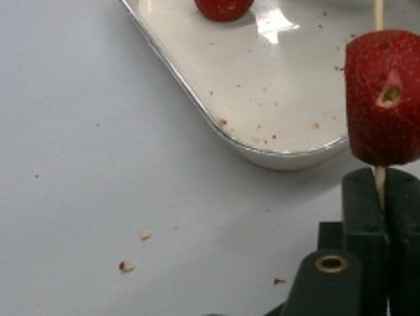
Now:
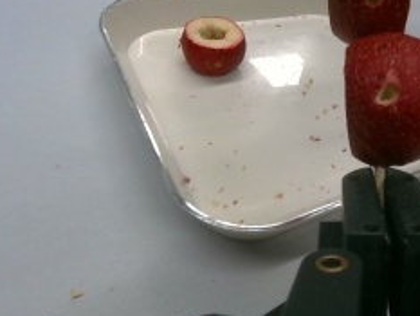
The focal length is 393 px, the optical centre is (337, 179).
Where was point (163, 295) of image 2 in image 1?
[223, 228]
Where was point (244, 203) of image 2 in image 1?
[283, 136]
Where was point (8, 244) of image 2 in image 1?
[72, 200]
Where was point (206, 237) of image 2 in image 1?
[253, 170]
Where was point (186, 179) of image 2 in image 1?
[223, 121]
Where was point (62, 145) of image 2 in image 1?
[97, 105]
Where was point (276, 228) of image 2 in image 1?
[318, 155]
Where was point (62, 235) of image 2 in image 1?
[118, 186]
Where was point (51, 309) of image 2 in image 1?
[125, 251]
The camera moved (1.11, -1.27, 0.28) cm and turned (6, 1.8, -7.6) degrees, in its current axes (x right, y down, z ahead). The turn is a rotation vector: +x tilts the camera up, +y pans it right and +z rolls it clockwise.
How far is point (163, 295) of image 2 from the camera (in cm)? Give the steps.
Match in image 1: (223, 228)
Lens distortion: small
With the camera's turn undone = (223, 228) rotated by (-6, -1.8, 7.6) degrees = (199, 254)
Parallax in y = 254 - 295 = -41 px
Pixels from centre = 254 - 179 = 75 px
Depth = (focal length * move down - pixels from centre * move ahead) / parallax = (393 * (-1.27) - 75 * 0.28) / (-41) = (-499.11 - 21) / (-41) = -520.11 / (-41) = 12.7 cm
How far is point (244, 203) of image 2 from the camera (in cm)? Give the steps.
Match in image 1: (283, 136)
Lens distortion: small
With the camera's turn undone = (283, 136) rotated by (-6, -1.8, 7.6) degrees = (274, 170)
Parallax in y = 170 - 203 = -33 px
Pixels from centre = 170 - 179 = -9 px
Depth = (focal length * move down - pixels from centre * move ahead) / parallax = (393 * (-1.27) - (-9) * 0.28) / (-33) = (-499.11 - (-2.52)) / (-33) = -496.59 / (-33) = 15.0 cm
